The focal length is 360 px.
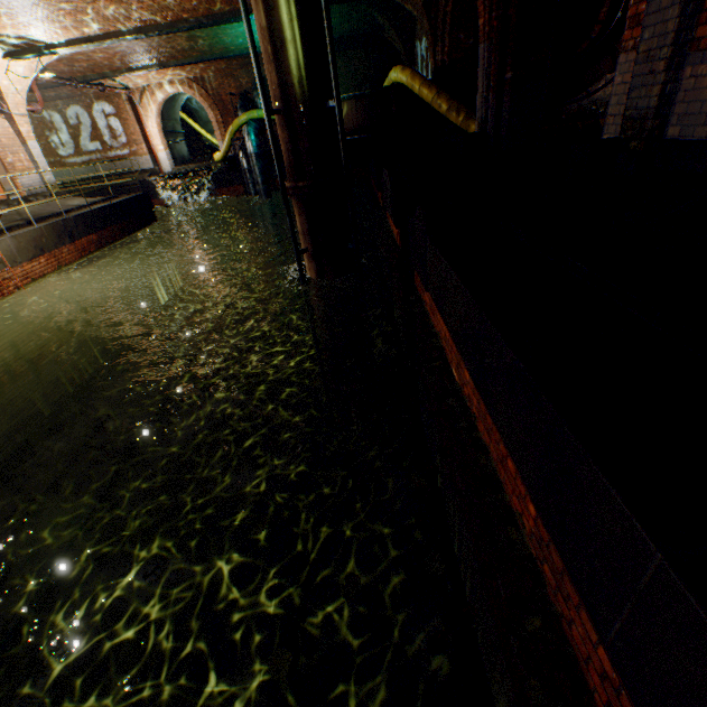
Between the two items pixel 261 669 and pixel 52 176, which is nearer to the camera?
pixel 261 669

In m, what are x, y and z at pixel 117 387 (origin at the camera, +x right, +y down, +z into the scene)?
(-7.48, 1.06, 11.31)

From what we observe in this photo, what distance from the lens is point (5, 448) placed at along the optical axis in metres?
8.45

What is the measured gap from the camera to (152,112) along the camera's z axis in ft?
64.7

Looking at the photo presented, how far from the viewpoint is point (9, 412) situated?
28.4ft

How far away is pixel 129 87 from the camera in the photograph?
19.0 metres

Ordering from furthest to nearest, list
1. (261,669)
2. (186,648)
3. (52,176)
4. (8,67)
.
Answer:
(52,176) → (8,67) → (186,648) → (261,669)

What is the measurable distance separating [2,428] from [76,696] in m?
6.20

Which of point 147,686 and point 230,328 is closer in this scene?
point 147,686

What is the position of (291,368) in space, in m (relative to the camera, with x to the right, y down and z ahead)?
(-2.03, 0.48, 11.82)

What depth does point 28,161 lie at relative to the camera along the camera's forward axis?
12486mm

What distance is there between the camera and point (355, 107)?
10699mm

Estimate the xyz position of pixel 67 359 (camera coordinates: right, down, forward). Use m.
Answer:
(-8.39, 0.16, 10.49)

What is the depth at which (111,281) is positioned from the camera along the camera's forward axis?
12681mm

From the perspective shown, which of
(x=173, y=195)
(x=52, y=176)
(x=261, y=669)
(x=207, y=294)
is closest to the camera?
(x=261, y=669)

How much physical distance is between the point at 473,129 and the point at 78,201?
46.7 feet

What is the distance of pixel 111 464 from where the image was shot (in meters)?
8.93

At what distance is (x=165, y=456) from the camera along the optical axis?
926cm

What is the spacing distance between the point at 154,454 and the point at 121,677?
4.77 metres

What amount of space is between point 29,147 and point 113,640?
15.3 metres

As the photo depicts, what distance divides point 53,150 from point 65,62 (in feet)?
30.7

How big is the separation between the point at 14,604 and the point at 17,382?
515cm

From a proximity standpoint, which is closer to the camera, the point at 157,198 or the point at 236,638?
the point at 236,638
